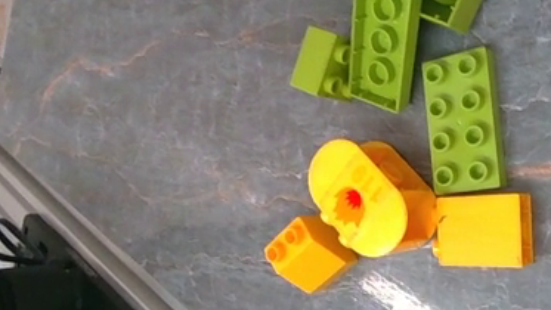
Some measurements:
What's the depth to the lime green brick seen at (464, 133), in centimeters? -> Its depth is about 25.9 cm.
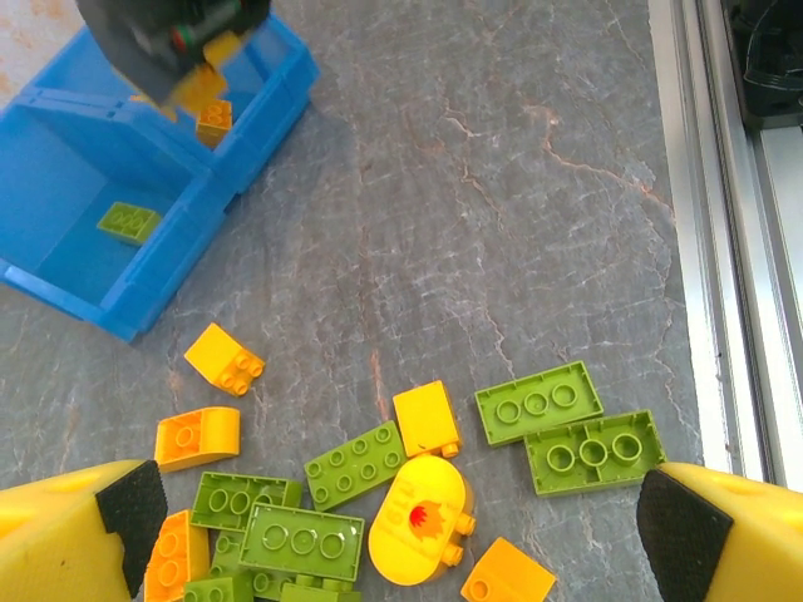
What's the depth to the bigger green brick seen at (369, 460), in centimeters? -> Its depth is about 29.4 cm.
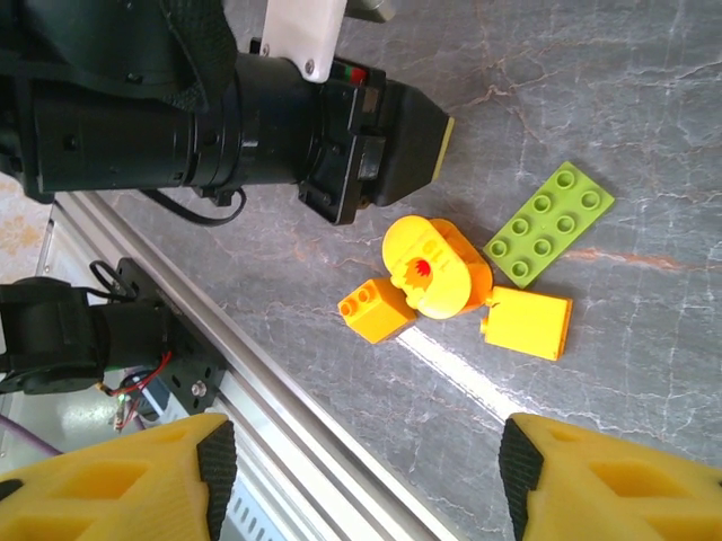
What's the depth to the lime green brick seen at (570, 202), in centimeters? -> Its depth is about 22.3 cm.
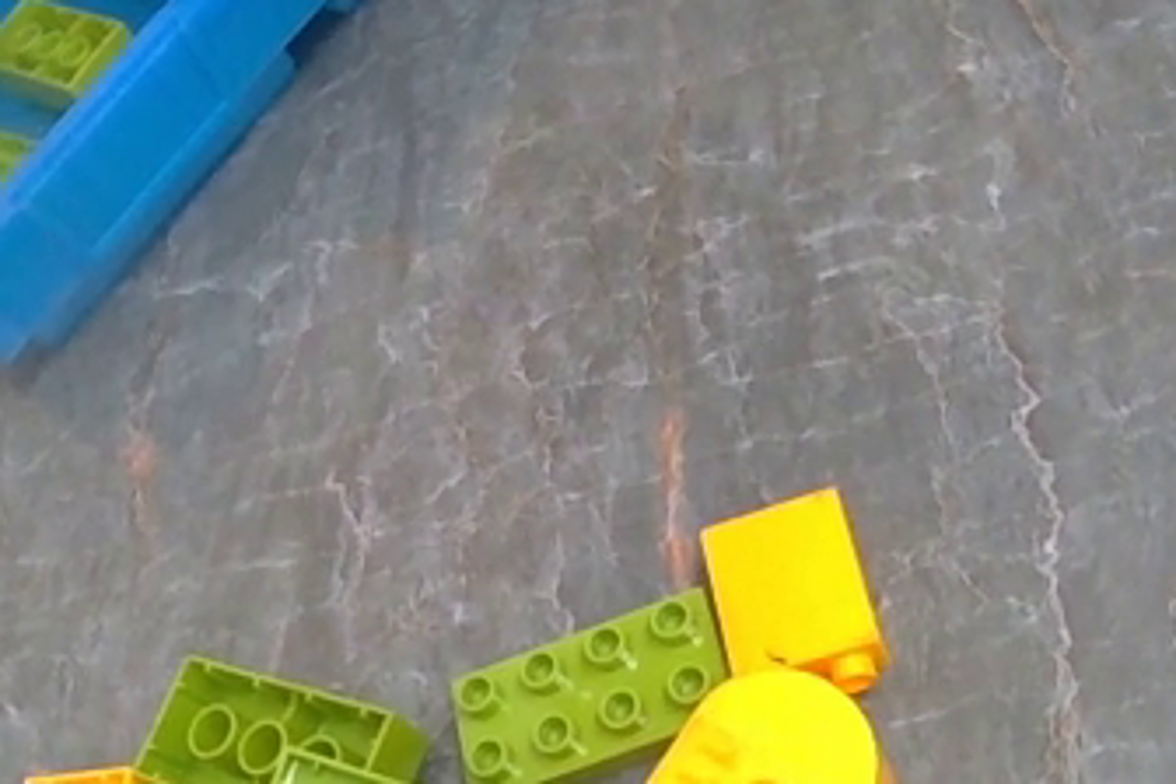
What's the depth to the long green brick seen at (575, 708), in centimeters? -> Its depth is about 30.5 cm.
